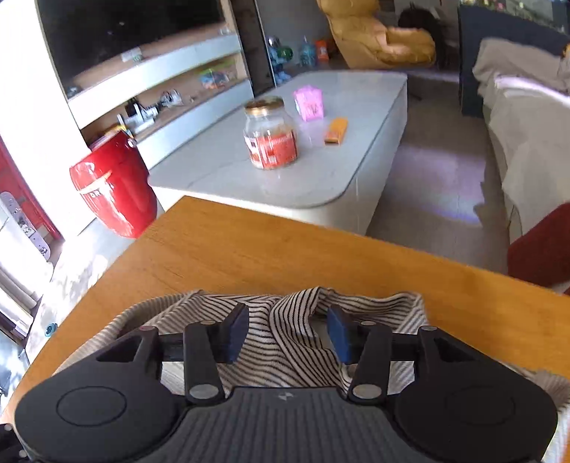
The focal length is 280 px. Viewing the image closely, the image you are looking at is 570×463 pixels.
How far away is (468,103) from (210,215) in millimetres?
2087

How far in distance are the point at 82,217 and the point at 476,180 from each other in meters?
2.29

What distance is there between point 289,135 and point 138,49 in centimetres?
185.9

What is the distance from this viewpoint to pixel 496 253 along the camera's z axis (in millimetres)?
768

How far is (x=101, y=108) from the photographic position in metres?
1.40

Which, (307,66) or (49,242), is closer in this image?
(49,242)

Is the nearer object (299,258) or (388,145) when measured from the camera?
(299,258)

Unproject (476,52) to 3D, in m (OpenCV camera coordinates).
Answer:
(1.283, -1.236, 1.223)

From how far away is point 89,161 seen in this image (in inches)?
26.42

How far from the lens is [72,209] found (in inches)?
55.47

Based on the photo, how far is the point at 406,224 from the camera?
3.174 ft

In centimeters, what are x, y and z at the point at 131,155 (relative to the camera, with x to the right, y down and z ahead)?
(-48.5, -24.8, 75.8)

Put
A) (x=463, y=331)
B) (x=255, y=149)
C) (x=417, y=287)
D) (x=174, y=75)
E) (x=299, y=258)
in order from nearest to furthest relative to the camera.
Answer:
(x=463, y=331), (x=417, y=287), (x=299, y=258), (x=255, y=149), (x=174, y=75)

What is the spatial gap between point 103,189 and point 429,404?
926mm

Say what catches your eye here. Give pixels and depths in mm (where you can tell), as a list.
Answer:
- pale marble-topped coffee table (216, 168): 674 mm
- red label (277, 151): 570 mm
- pink box (309, 103): 739 mm
- red vase-shaped stool (112, 187): 739 mm
- small orange packet (336, 131): 679 mm
- bunched collar (294, 320)

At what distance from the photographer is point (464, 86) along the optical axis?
147.7 centimetres

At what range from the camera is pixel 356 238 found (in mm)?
251

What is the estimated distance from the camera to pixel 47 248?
4.368 ft
